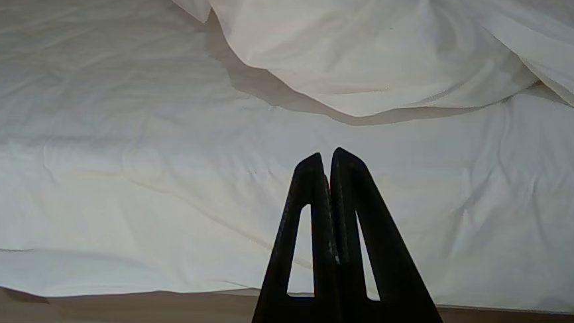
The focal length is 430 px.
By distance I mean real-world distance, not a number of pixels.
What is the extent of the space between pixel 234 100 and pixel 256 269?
0.23 m

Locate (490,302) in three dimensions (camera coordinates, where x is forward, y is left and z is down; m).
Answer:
(0.569, -0.275, 0.190)

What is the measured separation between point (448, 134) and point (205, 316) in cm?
66.2

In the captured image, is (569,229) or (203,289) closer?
(569,229)

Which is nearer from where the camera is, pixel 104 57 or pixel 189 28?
pixel 104 57

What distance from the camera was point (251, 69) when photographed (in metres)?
0.60

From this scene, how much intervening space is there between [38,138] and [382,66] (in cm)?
42.7

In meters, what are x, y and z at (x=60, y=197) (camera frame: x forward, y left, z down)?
(0.575, 0.301, 0.048)

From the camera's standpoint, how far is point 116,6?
78.7 cm

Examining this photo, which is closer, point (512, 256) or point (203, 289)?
point (512, 256)

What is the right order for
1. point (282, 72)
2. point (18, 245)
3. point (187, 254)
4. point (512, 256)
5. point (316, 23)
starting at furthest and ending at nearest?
point (18, 245)
point (187, 254)
point (512, 256)
point (282, 72)
point (316, 23)

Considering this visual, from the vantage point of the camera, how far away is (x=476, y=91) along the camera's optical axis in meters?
0.49

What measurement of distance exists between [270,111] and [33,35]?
0.45 meters

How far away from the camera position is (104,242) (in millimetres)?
618

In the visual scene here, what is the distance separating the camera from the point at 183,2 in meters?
0.69

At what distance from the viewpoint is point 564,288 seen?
53.8 cm

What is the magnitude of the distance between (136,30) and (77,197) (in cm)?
29.7

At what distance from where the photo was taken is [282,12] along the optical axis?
424 mm

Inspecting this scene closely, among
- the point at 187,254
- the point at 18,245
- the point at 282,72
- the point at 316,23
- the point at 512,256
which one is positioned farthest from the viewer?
the point at 18,245

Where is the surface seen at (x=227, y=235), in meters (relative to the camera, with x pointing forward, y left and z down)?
(0.564, 0.077, 0.098)

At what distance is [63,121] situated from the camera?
55.5 centimetres

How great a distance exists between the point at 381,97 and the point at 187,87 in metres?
0.26

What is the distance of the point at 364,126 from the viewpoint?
1.690 feet
